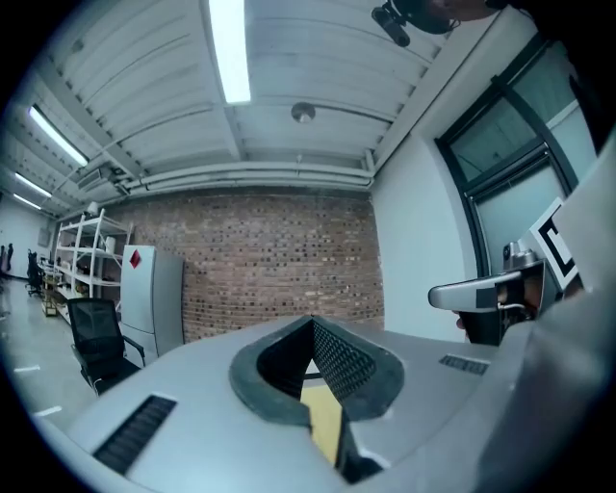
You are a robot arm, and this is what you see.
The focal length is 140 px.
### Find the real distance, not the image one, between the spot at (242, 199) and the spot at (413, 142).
2.12 m.

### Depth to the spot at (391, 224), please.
1.66 m.

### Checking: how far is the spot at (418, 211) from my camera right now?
1.22 m.

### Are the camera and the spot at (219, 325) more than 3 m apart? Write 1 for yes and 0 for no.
0

